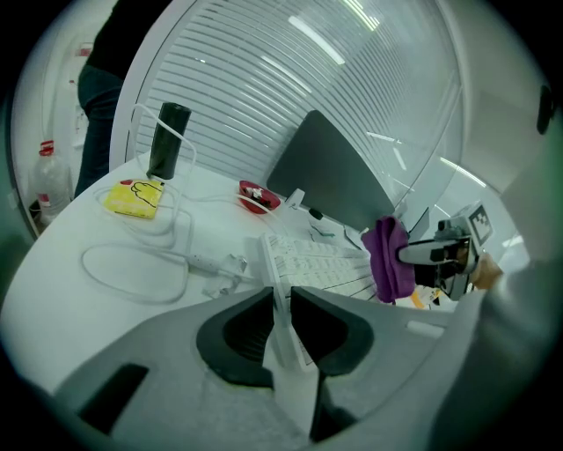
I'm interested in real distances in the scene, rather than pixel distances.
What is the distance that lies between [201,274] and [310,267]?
114mm

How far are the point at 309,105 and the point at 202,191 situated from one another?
34.7 centimetres

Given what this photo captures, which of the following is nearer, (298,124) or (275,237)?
(275,237)

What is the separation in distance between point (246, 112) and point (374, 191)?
55.4 cm

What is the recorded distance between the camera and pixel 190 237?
134 mm

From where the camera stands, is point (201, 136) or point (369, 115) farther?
point (369, 115)

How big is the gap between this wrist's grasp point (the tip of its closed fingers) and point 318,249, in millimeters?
72

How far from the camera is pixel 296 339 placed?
9.7 centimetres

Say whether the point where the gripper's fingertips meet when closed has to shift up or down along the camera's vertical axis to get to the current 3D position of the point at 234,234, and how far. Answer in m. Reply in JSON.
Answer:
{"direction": "up", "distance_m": 0.038}

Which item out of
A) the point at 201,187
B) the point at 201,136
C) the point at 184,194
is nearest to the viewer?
the point at 184,194

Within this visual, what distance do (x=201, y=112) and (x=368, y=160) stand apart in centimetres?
59.0

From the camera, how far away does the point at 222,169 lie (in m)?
0.323

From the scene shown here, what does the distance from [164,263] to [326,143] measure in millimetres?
400

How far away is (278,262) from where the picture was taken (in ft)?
0.438

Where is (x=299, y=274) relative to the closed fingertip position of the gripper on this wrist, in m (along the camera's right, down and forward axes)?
(0.010, -0.001, 0.021)

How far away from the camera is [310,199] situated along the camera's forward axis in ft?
1.397

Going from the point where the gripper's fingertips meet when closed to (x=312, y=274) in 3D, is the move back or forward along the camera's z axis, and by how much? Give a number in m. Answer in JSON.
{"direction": "forward", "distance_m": 0.028}

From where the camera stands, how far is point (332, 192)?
432 millimetres

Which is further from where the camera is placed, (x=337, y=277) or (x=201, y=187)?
(x=201, y=187)

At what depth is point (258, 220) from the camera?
243 millimetres

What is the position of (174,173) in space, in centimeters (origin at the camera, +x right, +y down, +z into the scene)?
(-20.4, -9.5, 20.4)

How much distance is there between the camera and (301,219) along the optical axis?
1.210ft

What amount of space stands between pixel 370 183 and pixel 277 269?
52.9cm

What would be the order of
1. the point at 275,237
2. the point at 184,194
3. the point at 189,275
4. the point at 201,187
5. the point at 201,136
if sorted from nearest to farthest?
the point at 189,275
the point at 275,237
the point at 184,194
the point at 201,187
the point at 201,136

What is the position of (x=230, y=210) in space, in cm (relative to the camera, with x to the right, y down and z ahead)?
(-8.7, -2.2, 21.9)

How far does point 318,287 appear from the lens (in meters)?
0.132

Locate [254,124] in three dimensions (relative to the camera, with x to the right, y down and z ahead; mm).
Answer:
(-67, -247, 282)
